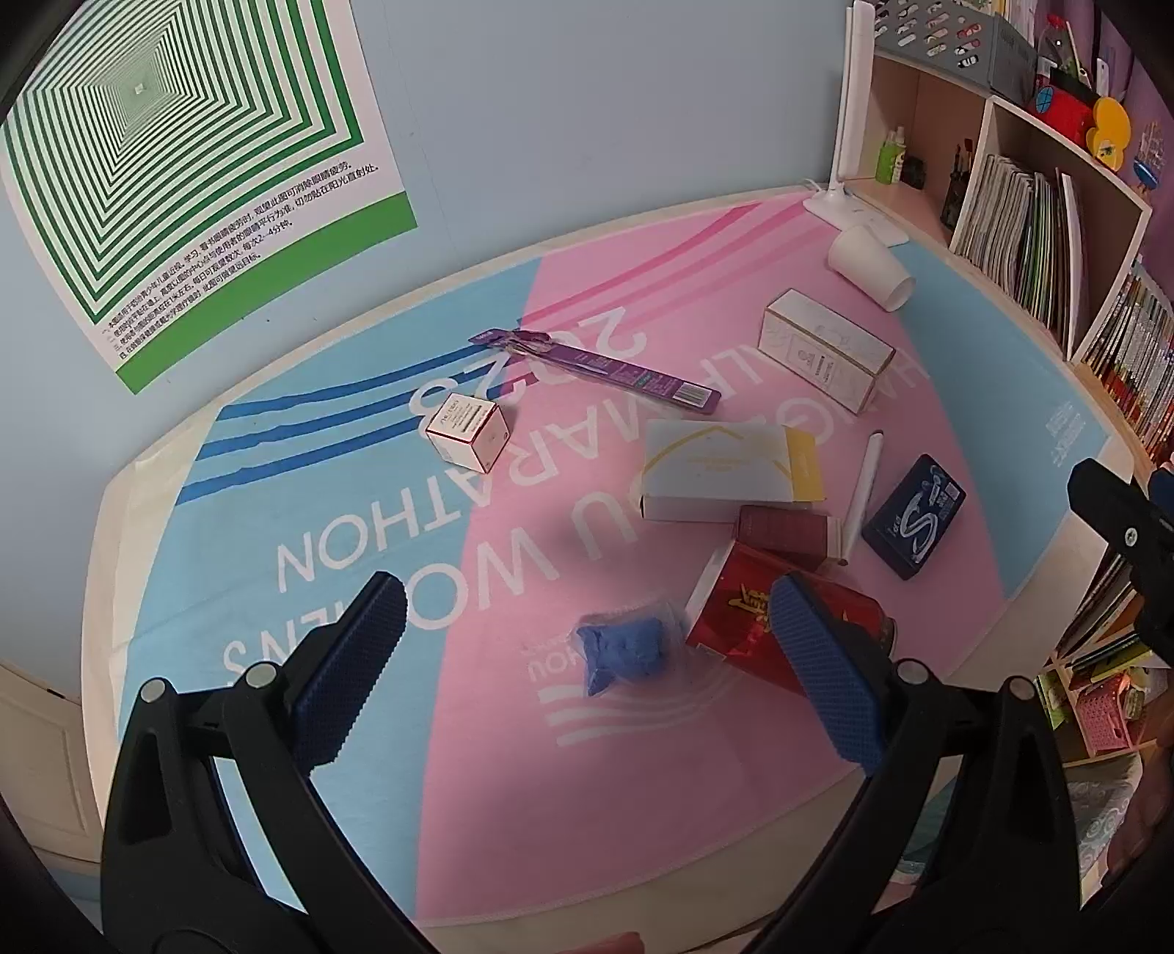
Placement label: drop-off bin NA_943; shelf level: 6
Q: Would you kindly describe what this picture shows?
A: A black gripper with blue pads is held over a table covered with a pink and blue cloth, on which small boxes and other items are scattered, with a poster on the wall and a bookshelf to the right.
Q: In the real world, how wide is the small cube box near (x=470, y=432)?
A: 6.2 cm
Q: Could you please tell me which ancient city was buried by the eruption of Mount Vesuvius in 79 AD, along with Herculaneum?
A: Pompeii
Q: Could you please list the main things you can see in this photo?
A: Boxes, red can-like container, white cup, purple packet, blue wad, poster, bookshelf, gripper
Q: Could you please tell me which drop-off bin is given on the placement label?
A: The drop-off bin given is NA_943.
